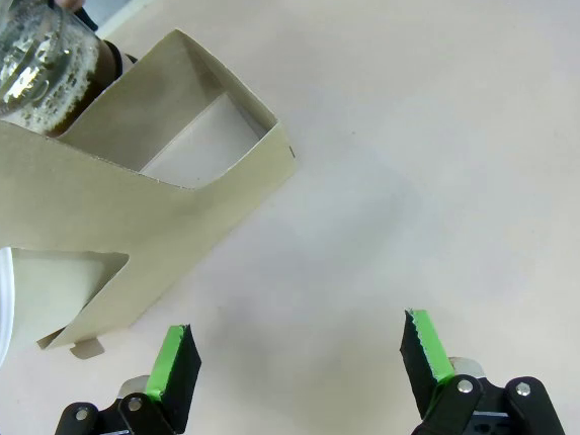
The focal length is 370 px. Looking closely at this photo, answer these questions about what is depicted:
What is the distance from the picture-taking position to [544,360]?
0.675ft

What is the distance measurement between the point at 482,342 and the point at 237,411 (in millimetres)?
179

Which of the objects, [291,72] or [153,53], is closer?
[153,53]

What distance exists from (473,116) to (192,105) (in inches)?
7.82

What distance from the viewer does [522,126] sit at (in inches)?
8.92

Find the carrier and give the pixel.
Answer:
(91,205)

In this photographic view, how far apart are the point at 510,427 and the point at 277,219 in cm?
19.2

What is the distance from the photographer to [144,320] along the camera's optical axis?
0.832ft

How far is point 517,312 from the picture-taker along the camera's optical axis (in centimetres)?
21.4

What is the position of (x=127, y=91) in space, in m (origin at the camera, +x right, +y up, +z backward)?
(-0.090, 0.070, -0.181)

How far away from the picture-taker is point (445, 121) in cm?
23.6

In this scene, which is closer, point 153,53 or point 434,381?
point 434,381

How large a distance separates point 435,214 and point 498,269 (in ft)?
0.193

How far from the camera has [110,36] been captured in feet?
0.947

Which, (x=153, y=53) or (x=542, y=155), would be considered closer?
(x=153, y=53)

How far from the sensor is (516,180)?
0.224 metres

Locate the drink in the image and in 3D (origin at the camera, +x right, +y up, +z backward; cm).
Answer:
(66, 80), at (-12.8, 8.0, -17.3)

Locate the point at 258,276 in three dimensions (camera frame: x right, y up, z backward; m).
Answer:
(-0.021, -0.040, -0.244)

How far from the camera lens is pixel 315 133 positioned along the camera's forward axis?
249 millimetres
